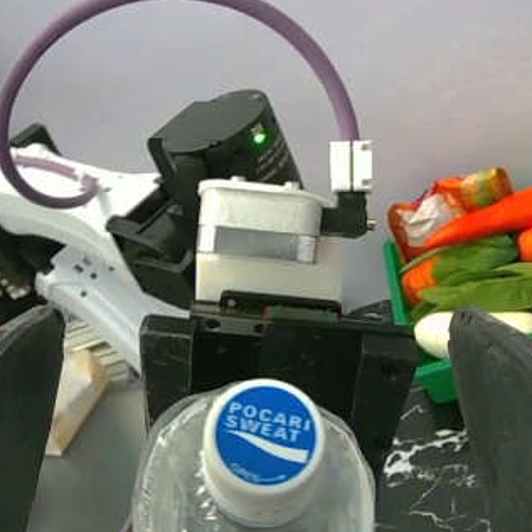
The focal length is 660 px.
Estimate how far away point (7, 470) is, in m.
0.115
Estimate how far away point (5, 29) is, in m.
0.760
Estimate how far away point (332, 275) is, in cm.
26.3
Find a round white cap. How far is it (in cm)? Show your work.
Location: (263, 443)
Edge pixels: (243, 523), (278, 381)
Size in pixels = sqrt((278 - 243)^2 + (523 - 381)^2) = 146 px
Physical size: about 3.6 cm
Distance from the camera = focal length * physical size / size in pixels = 660 * 3.6 / 146 = 16.3 cm
